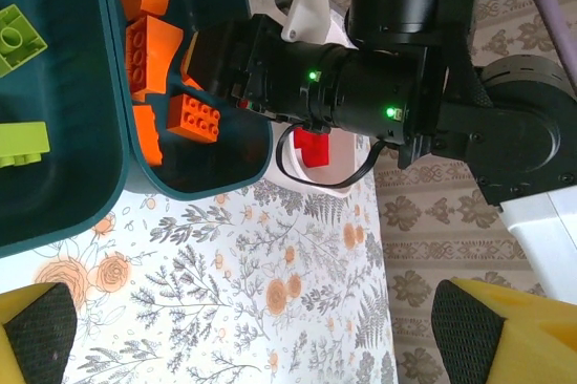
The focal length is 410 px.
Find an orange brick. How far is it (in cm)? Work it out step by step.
Location: (144, 118)
Edge pixels: (142, 105), (154, 165)
Size in pixels = sqrt((154 - 142)**2 + (165 - 105)**2) = 61 px
Physical size ~ 4.7 cm
Distance = focal length * physical size / size in pixels = 410 * 4.7 / 61 = 31.6 cm
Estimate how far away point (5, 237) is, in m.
0.211
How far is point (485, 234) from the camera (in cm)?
69.7
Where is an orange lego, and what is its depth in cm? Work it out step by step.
Location: (193, 119)
Edge pixels: (169, 109), (219, 128)
Size in pixels = sqrt((219 - 169)**2 + (128 - 109)**2) = 53 px
Physical size ~ 5.1 cm
Distance = focal length * physical size / size in pixels = 410 * 5.1 / 53 = 39.5 cm
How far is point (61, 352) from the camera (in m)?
0.089
